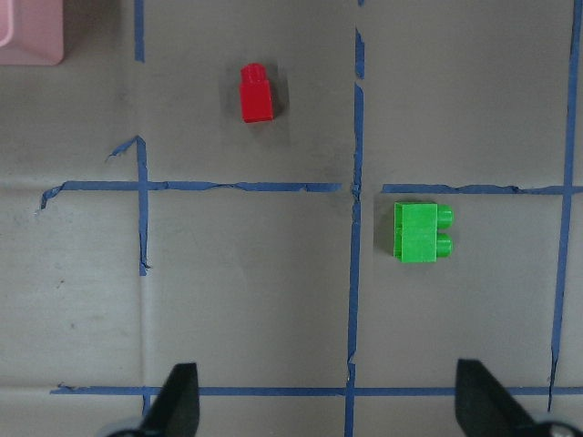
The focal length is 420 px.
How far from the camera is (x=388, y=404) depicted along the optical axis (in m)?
0.501

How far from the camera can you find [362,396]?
1.639 feet

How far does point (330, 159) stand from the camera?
0.470m

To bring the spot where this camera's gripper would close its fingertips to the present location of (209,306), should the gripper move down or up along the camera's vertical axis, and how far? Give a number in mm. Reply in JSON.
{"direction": "down", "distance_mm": 43}

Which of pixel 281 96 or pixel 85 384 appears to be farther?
pixel 85 384

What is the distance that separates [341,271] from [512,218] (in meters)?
0.203

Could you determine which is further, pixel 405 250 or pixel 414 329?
pixel 414 329

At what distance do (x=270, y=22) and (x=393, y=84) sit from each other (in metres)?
0.148

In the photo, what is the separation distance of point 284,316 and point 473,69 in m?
0.345

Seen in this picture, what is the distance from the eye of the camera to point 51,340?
48.8cm

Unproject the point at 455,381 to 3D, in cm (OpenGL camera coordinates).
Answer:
(19.0, -19.3, -49.8)

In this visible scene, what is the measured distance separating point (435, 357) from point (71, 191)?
45.6 cm

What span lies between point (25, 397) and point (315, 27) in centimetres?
53.8

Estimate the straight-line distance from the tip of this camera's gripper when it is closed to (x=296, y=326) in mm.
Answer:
336

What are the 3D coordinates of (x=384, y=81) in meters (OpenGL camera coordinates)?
(0.100, 0.150, -0.462)

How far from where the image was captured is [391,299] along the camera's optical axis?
487 millimetres

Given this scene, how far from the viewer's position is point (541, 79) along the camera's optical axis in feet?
1.522

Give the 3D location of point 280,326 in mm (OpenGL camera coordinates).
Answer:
(-15, -125, -489)

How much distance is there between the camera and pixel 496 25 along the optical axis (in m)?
0.457

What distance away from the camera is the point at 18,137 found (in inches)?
18.25

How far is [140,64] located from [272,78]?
14.3 centimetres

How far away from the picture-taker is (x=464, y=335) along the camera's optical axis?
493mm

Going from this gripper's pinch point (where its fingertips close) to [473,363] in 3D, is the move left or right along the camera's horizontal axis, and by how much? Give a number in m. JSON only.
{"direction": "right", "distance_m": 0.047}

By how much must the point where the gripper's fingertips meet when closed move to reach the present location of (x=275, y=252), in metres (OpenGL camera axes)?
(-0.032, 0.019, -0.320)

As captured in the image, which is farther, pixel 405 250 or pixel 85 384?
pixel 85 384
